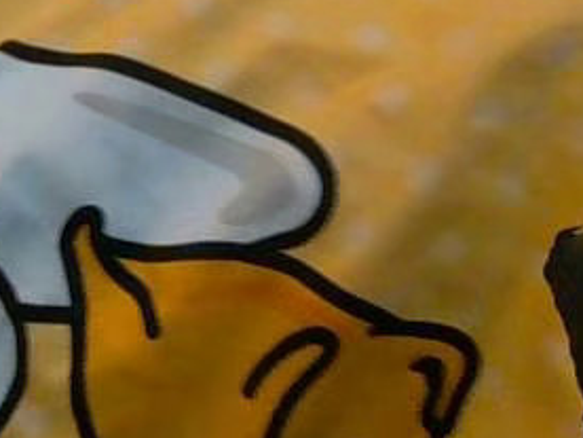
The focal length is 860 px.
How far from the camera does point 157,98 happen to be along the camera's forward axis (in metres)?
0.278

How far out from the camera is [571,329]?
0.343 ft

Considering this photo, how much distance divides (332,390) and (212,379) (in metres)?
0.039

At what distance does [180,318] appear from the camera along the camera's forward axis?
0.903ft

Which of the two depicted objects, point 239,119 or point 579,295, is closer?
point 579,295

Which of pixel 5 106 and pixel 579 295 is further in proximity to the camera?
pixel 5 106

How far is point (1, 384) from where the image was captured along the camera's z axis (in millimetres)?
279

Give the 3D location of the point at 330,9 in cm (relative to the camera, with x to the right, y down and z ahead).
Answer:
(1.2, -6.9, 27.8)

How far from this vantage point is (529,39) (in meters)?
0.254

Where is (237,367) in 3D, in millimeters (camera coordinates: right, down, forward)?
(-18, 48, 279)

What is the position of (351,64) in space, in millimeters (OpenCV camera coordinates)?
(19, -49, 271)

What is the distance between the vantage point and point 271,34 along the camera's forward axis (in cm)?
28.0

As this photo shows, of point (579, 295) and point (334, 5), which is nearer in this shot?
point (579, 295)

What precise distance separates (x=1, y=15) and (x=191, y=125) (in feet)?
0.276

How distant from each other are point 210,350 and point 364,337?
0.049m

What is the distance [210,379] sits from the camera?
0.920ft

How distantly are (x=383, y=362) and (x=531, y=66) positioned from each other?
4.05 inches

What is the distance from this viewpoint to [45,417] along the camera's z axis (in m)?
0.281

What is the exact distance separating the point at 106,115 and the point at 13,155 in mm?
33

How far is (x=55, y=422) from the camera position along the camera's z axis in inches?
11.07

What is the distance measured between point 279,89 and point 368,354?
0.293 feet
